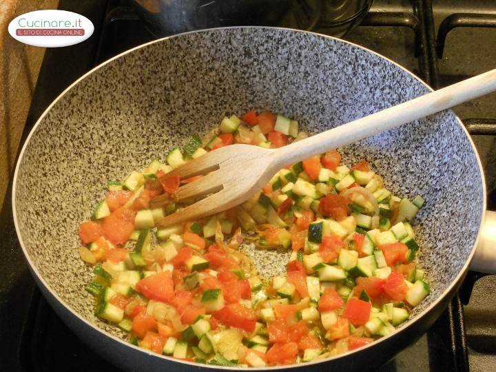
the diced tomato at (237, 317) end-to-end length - 0.027 meters.
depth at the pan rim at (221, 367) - 0.453 meters.
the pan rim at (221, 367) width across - 0.260 meters.
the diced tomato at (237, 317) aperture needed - 0.015 meters.
